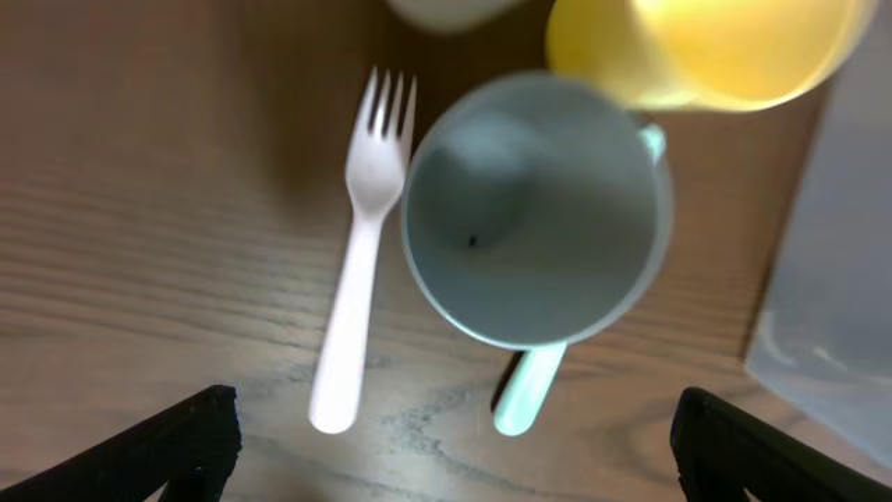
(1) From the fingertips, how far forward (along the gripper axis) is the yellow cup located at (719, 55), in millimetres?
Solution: 95 millimetres
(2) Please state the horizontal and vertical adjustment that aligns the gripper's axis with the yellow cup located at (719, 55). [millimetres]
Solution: right: 92 millimetres, up: 65 millimetres
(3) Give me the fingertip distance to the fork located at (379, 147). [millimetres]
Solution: 126 millimetres
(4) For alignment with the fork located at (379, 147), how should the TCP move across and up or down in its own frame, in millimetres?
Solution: left: 29 millimetres, up: 28 millimetres
